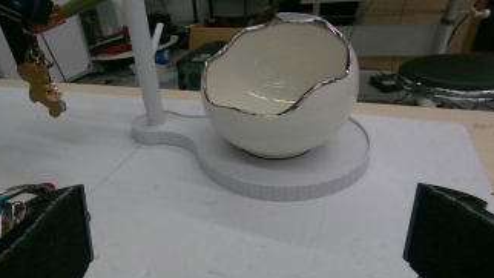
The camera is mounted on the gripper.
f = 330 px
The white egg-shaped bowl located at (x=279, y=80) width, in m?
Just about 0.125 meters.
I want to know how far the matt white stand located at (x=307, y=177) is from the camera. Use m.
It's roughly 0.277 meters from the lens.
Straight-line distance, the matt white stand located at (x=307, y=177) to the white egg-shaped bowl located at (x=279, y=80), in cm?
About 11.3 centimeters.
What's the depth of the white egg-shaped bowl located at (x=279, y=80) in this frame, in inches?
Depth: 13.1 inches.
